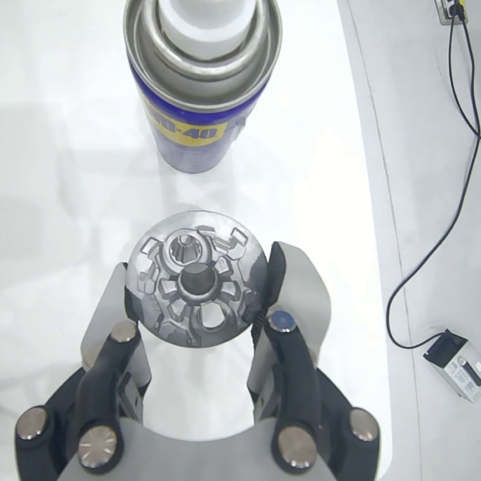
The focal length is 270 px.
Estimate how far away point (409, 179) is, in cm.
77.2
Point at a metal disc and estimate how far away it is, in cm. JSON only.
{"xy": [196, 280], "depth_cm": 10.4}
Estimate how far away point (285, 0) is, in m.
0.149
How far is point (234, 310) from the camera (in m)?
0.105
